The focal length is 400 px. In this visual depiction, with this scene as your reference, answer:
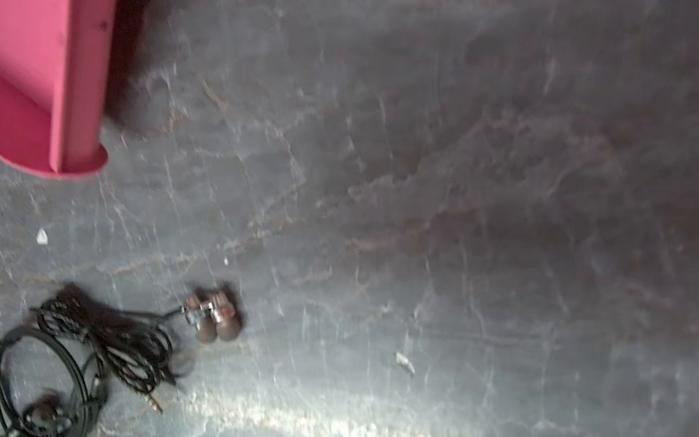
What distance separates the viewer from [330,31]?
0.191 m

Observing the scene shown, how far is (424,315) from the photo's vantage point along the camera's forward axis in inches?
7.12

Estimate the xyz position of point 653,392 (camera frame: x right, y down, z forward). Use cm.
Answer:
(11.2, 6.2, 16.6)

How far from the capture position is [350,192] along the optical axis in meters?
0.187

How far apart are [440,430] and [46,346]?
0.233 m

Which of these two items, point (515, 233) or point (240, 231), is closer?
point (515, 233)

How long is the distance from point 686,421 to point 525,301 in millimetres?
66

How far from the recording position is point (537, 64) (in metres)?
0.176

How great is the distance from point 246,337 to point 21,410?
17.4 centimetres

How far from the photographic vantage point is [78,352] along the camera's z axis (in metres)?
0.208

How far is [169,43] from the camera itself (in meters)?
0.205

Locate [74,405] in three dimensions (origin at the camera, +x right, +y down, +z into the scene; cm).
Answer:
(-16.6, 10.5, 20.9)

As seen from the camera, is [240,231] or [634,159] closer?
[634,159]

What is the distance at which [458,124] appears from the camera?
18.1 cm

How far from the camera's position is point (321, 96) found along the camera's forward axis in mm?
191

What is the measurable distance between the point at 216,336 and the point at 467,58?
6.38 inches

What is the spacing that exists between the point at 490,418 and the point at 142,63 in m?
0.233

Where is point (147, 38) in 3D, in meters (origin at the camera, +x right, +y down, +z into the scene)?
(-0.108, -0.088, 0.207)

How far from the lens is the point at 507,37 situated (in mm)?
178

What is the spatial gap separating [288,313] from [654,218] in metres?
0.147

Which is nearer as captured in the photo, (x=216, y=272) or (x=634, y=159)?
(x=634, y=159)
